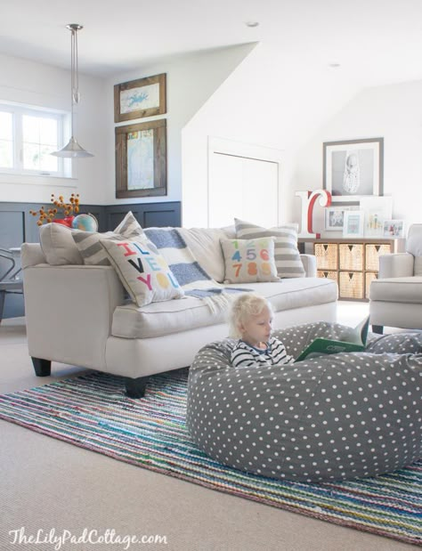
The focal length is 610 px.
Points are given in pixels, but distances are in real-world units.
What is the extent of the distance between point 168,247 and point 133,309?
1.09m

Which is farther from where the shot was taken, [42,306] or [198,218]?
[198,218]

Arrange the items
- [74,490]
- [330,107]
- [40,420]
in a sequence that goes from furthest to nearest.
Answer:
[330,107] → [40,420] → [74,490]

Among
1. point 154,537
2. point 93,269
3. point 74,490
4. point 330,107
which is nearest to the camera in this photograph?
point 154,537

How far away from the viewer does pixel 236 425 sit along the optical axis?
6.52 feet

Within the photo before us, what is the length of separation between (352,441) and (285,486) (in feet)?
0.82

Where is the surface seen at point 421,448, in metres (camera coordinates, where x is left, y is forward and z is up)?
(-0.68, 1.97, -0.56)

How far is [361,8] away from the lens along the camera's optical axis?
15.4 ft

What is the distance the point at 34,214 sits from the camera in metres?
5.18

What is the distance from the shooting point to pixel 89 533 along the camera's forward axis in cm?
161

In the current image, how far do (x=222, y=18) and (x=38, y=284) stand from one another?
2834mm

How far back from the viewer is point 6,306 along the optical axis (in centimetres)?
579

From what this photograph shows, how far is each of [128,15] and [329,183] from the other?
3.62 metres

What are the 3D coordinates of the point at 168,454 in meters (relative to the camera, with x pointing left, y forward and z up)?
(0.15, 2.17, -0.64)

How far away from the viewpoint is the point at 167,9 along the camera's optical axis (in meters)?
4.69

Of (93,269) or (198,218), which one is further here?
(198,218)

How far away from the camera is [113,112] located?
6.63m

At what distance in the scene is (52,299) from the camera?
3279mm

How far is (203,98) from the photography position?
594 cm

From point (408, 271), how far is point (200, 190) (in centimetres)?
235

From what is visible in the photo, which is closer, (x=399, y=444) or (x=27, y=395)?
(x=399, y=444)

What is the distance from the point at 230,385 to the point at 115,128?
16.6ft

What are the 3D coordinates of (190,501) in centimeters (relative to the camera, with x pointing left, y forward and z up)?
(6, 181, -67)
